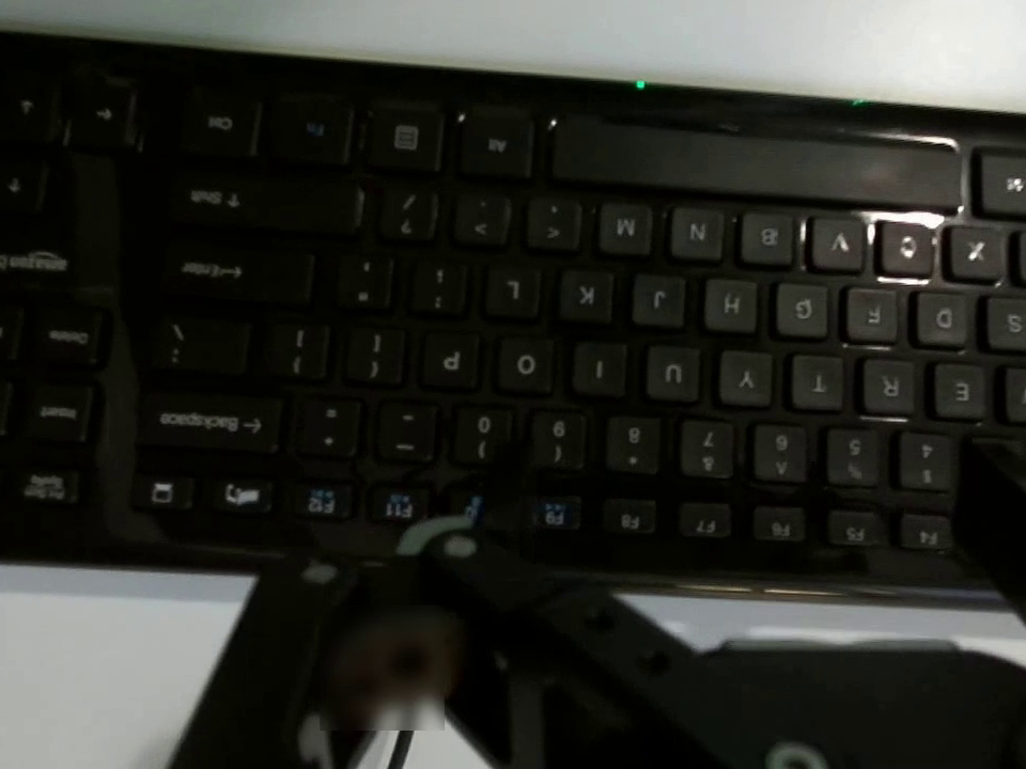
The space bar at (899, 174) — real length (mm)?
~111 mm

Teleop here, how wide is the space bar at (899, 174) so I can set the jaws (mm)?
~16 mm

Tell me the distance from the camera to the space bar at (899, 174). (in mm)
~212 mm

Camera-to-keyboard at (305, 281) range (mm)?
~200 mm

